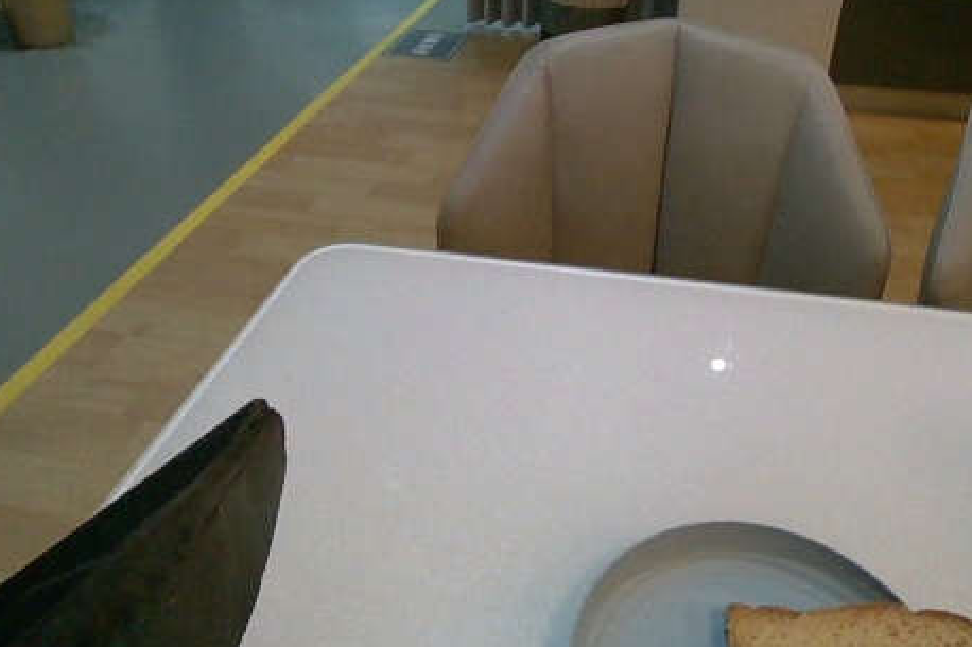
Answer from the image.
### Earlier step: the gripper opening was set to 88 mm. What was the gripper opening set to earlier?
The gripper opening was set to 88 mm.

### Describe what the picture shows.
A pale table holds a round plate with a piece of bread on it, with a padded chair behind it and a dark gripper finger at the lower left.

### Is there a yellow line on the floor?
Yes, a yellow line runs along the floor on the left.

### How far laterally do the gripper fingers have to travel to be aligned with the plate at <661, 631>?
5.3 centimeters right.

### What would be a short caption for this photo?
Table corner in an indoor seating area

